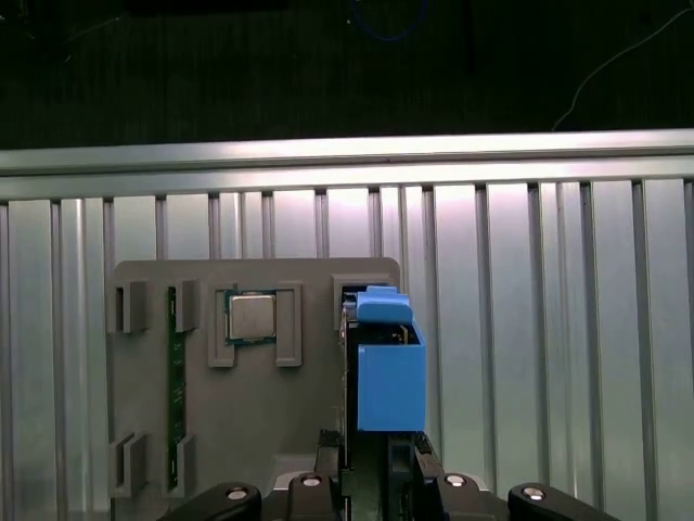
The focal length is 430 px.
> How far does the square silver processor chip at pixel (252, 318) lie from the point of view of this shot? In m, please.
0.30 m, roughly.
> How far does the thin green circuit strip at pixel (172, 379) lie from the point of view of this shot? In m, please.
0.29 m, roughly.
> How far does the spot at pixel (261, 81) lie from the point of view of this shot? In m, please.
1.14 m, roughly.
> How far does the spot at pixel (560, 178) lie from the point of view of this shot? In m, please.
0.32 m, roughly.
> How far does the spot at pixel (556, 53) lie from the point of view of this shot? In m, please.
1.16 m, roughly.
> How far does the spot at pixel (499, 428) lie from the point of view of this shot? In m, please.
0.32 m, roughly.
